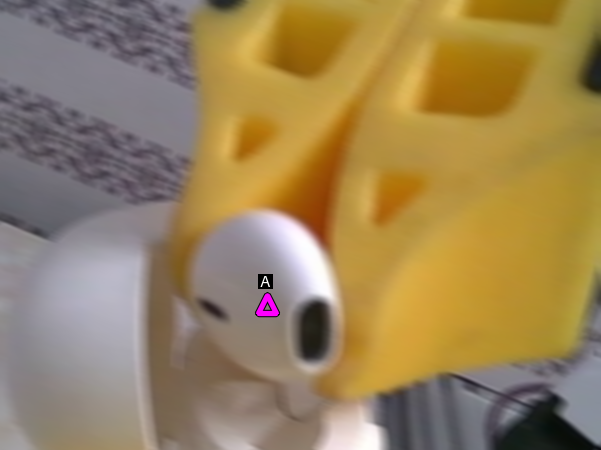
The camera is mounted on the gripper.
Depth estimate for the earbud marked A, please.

0.064 meters.

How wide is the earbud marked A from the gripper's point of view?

0.014 meters.

